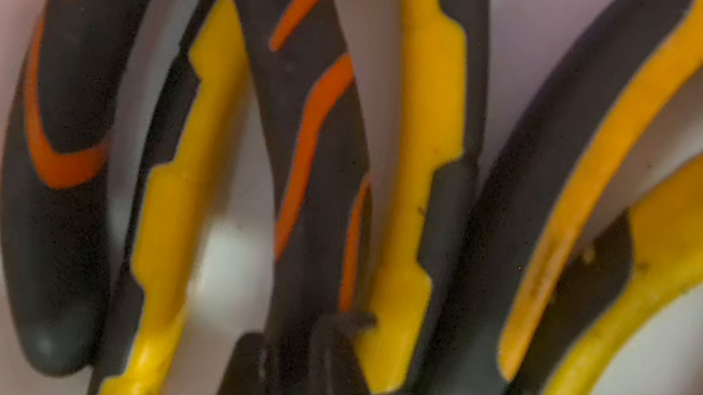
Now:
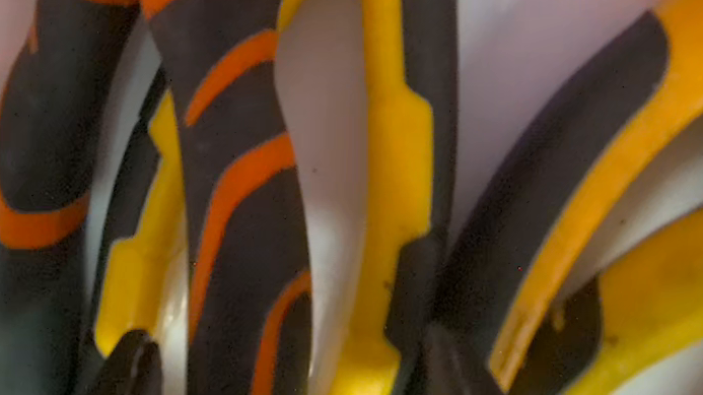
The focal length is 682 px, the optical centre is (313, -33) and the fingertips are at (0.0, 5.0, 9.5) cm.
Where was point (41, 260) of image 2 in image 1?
[79, 195]
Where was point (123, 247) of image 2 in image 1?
[161, 172]
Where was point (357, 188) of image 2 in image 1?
[392, 113]
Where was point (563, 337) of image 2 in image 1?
[593, 272]
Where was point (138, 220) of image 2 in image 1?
[177, 145]
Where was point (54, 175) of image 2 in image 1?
[92, 110]
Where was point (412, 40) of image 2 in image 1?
out of view
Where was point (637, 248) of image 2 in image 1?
[668, 179]
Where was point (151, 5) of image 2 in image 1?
out of view
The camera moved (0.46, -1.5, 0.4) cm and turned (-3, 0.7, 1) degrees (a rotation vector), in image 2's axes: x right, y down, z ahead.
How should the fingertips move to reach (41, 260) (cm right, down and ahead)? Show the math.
Same point in image 1: (79, 195)
Lens distortion: small
Corrected for the turn = (79, 195) rotated by (3, -0.7, -1) degrees = (77, 161)
Disparity in y = 161 - 260 = -99 px
Pixels from centre = 161 - (-33) = 194 px
Depth = (focal length × move down - pixels from centre × move ahead) / disparity = (682 × (-1.5) - 194 × 0.4) / (-99) = (-1023 - 77.6) / (-99) = -1100.6 / (-99) = 11.1 cm
Right of the camera ≈ -4.4 cm
Down from the camera ≈ 4.4 cm
From the fingertips = (right, down, depth) - fingertips = (-4.4, 4.4, 11.1) - (0.0, 5.0, 9.5) = (-4.4, -0.6, 1.6) cm
Between the fingers? no
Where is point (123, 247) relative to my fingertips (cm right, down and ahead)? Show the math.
Same point in image 1: (161, 172)
Lens distortion: small
Corrected for the turn = (161, 172) rotated by (3, -0.7, -1) degrees = (158, 137)
Disparity in y = 137 - 247 = -110 px
Pixels from centre = 137 - (-33) = 170 px
Depth = (focal length × move down - pixels from centre × move ahead) / disparity = (682 × (-1.5) - 170 × 0.4) / (-110) = (-1023 - 68) / (-110) = -1091 / (-110) = 9.9 cm
Right of the camera ≈ -2.7 cm
Down from the camera ≈ 3.8 cm
From the fingertips = (right, down, depth) - fingertips = (-2.7, 3.8, 9.9) - (0.0, 5.0, 9.5) = (-2.7, -1.2, 0.4) cm
Between the fingers? maybe
